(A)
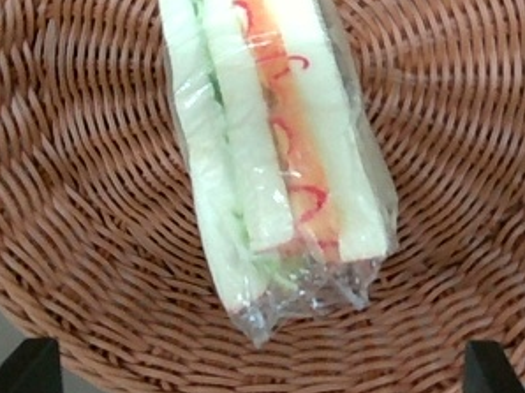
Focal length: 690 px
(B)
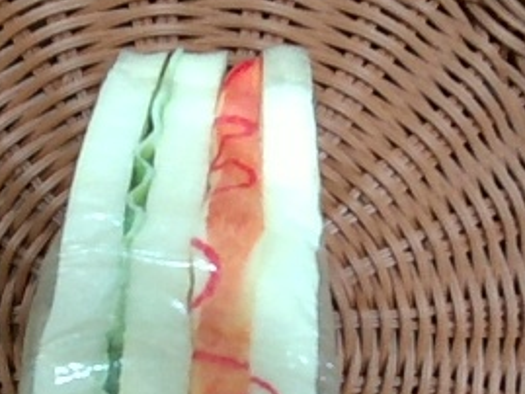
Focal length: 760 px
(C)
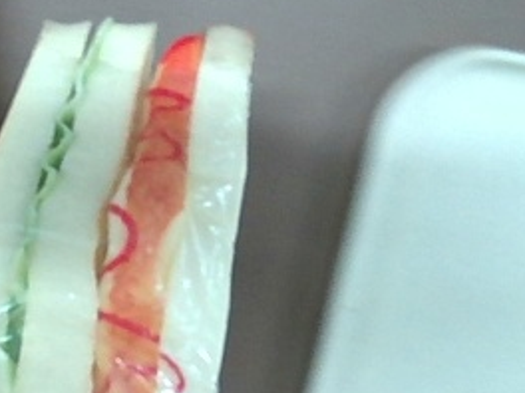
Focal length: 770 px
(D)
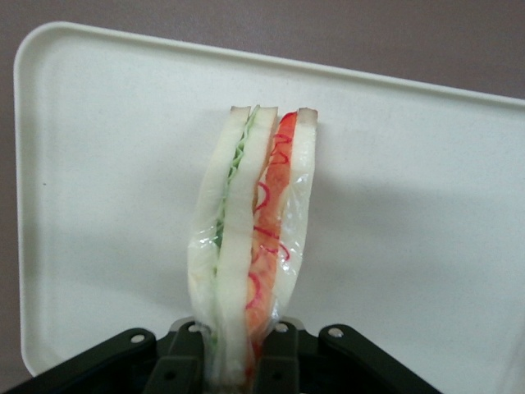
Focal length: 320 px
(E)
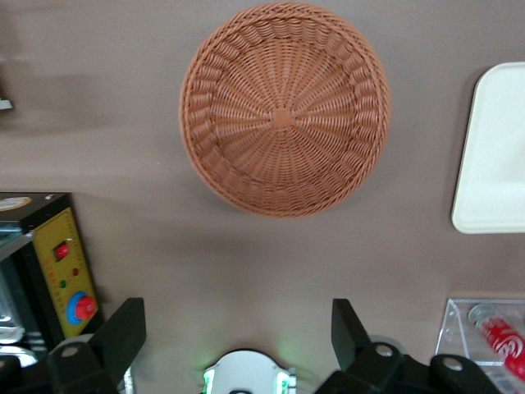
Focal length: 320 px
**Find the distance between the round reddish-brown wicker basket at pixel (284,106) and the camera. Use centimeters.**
Roughly 47 centimeters.

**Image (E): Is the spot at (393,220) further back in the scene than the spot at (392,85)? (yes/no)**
yes

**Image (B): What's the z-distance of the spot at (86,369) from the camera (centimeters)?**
About 12 centimeters.

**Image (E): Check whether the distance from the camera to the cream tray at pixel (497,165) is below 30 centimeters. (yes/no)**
no

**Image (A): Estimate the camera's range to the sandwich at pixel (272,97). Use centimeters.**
Its depth is about 19 centimeters.

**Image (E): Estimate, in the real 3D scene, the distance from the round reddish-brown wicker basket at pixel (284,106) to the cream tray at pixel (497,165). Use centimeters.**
roughly 35 centimeters

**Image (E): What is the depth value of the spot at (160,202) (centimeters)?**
The camera is 56 centimeters from the spot at (160,202).

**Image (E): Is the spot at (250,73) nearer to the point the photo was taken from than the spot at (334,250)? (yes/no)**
yes

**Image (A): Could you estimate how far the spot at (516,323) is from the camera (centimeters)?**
About 27 centimeters from the camera.

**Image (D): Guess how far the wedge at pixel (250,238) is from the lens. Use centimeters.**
I'd estimate 12 centimeters.

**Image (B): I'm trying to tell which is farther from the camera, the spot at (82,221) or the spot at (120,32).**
The spot at (120,32), by depth.

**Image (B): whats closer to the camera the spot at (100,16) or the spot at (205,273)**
The nearer one is the spot at (205,273).

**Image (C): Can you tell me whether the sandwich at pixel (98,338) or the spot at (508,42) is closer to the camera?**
The sandwich at pixel (98,338) is in front.

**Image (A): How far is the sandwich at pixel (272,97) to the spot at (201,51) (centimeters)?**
Somewhere around 3 centimeters.

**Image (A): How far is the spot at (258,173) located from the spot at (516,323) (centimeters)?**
Roughly 14 centimeters.

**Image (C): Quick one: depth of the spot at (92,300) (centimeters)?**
Approximately 12 centimeters.

